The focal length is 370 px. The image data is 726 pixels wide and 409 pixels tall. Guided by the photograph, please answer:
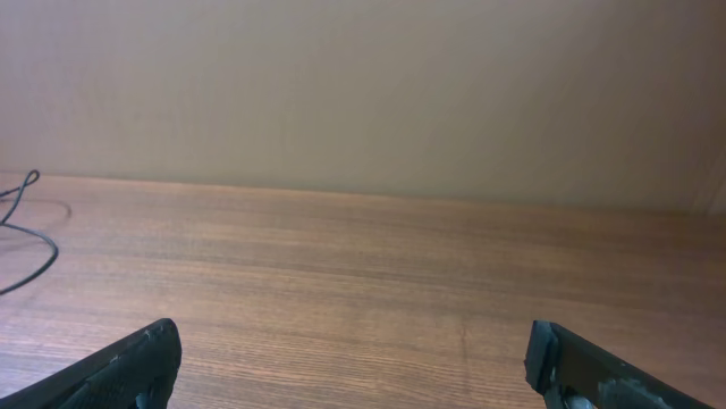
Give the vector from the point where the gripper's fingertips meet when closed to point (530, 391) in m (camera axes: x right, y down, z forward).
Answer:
(0.138, 0.116, 0.198)

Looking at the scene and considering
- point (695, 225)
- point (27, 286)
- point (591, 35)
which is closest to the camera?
point (27, 286)

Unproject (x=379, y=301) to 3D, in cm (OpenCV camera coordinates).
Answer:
(2.1, 10.3, 38.7)

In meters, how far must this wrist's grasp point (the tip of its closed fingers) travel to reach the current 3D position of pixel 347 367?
0.24

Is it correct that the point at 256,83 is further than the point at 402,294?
Yes

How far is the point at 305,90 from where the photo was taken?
58.7cm

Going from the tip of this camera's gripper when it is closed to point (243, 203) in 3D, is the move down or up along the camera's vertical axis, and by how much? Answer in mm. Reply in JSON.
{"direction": "up", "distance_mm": 35}

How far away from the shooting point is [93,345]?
1.072 ft

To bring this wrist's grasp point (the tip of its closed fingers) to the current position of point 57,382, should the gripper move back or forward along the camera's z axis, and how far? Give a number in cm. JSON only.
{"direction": "back", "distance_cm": 3.4}

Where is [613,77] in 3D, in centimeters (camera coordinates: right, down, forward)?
(37.0, -18.4, 53.1)

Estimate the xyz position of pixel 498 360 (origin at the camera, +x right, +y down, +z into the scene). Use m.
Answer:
(0.122, 0.137, 0.321)

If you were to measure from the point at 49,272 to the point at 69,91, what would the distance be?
1.215ft

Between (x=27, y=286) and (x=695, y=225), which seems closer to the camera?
(x=27, y=286)

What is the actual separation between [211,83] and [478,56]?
0.42 meters

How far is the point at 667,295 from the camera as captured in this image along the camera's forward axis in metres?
0.40

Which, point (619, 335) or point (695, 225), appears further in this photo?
point (695, 225)

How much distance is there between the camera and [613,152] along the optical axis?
57.6 cm

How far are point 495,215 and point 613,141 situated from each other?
0.22m

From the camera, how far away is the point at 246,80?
59.0 centimetres

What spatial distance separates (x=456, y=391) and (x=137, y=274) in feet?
1.20

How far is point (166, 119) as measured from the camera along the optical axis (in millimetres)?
632

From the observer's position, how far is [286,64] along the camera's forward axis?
1.880 ft

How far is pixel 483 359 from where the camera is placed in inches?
12.66

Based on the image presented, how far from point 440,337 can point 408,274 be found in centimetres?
9.9

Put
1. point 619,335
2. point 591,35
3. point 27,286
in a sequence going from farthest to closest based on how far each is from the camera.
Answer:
1. point 591,35
2. point 27,286
3. point 619,335

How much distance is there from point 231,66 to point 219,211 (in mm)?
232

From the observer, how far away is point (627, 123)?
0.56m
